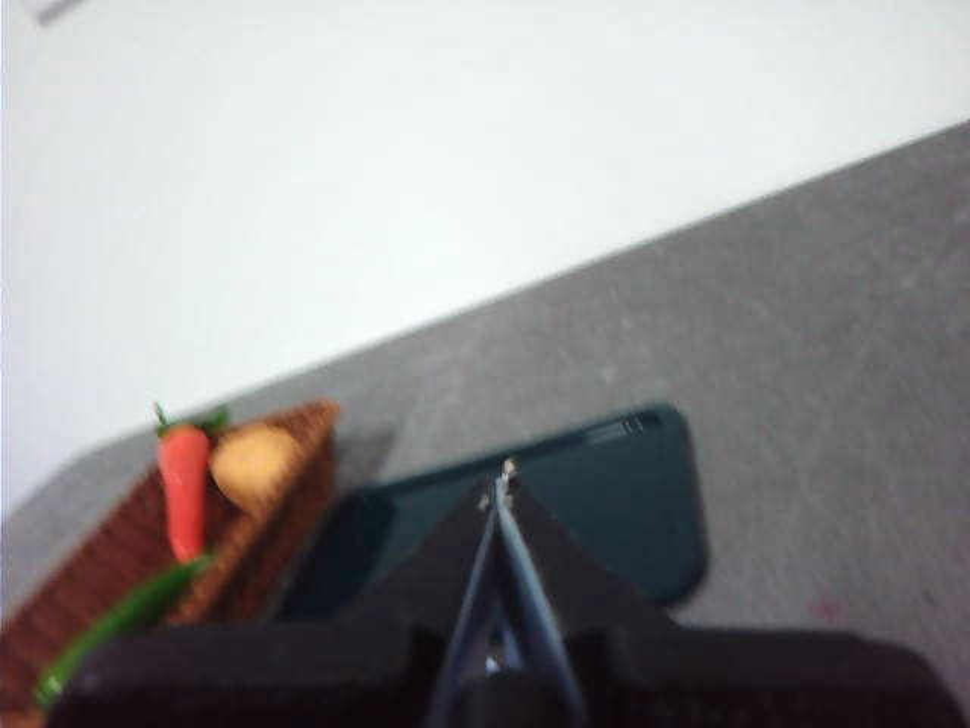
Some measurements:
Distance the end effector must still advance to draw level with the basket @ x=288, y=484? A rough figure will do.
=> Roughly 0.30 m.
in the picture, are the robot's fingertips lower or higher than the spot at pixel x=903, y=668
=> Higher.
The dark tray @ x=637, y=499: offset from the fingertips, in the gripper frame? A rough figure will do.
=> 0.08 m right / 0.14 m down / 0.23 m forward.
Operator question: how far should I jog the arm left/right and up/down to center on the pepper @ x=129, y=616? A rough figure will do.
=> 0.24 m left / 0.24 m down.
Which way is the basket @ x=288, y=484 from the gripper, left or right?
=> Left.
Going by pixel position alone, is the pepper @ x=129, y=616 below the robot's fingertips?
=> Yes.
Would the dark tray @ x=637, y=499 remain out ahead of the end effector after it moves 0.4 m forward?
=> No.
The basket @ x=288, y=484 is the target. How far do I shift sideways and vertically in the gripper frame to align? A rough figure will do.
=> 0.14 m left / 0.17 m down.
